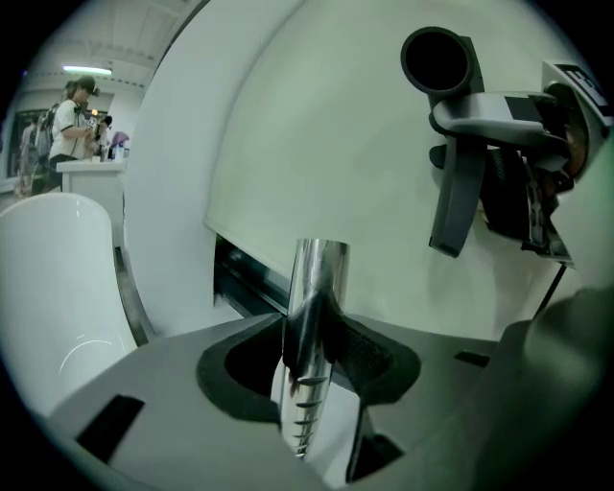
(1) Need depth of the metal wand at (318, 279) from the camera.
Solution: 7.6 cm
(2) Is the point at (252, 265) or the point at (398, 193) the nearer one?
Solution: the point at (398, 193)
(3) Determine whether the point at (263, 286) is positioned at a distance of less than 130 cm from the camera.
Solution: yes
